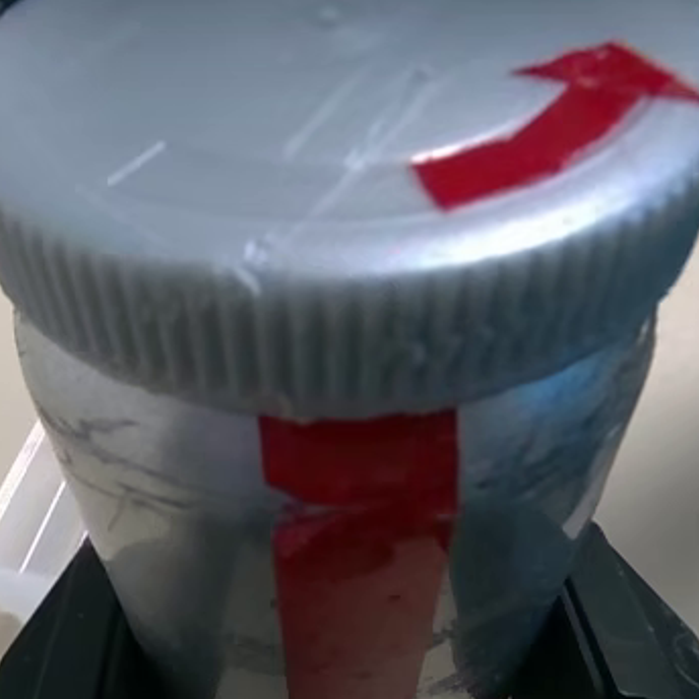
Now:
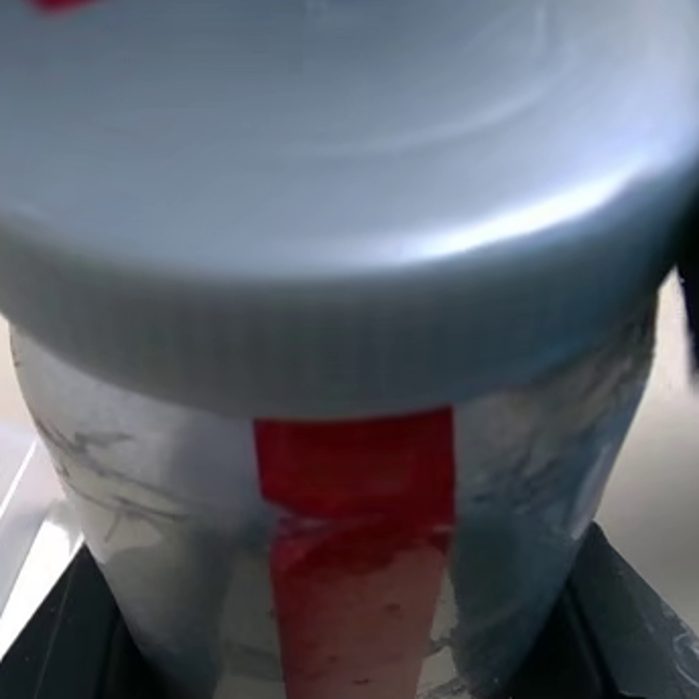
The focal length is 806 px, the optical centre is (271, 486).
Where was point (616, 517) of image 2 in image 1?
[675, 474]
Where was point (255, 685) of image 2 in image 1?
on the gripper
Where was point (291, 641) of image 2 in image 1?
on the gripper
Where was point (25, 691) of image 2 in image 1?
on the gripper
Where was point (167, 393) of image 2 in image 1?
on the gripper
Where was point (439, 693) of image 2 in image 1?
on the gripper
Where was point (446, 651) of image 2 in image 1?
on the gripper
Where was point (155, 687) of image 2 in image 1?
on the gripper
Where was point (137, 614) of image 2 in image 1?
on the gripper
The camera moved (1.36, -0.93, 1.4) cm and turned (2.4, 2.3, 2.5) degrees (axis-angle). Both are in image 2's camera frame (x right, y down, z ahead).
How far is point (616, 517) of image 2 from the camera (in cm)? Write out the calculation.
Same point in image 1: (675, 474)
Lens distortion: small
Corrected for the turn = (675, 474) rotated by (-2.4, -2.3, -2.5) degrees = (635, 491)
Shift in y = 491 - 517 = -26 px
Pixels from centre = 491 - 486 = 5 px
Depth = (focal length * move down - pixels from centre * move ahead) / shift = (806 * (-0.93) - 5 * 1.4) / (-26) = (-749.58 - 7) / (-26) = -756.58 / (-26) = 29.1 cm
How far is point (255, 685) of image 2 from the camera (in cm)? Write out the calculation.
Same point in image 1: it moves with the camera, so can't triangulate
Depth by eye ≈ 7.9 cm
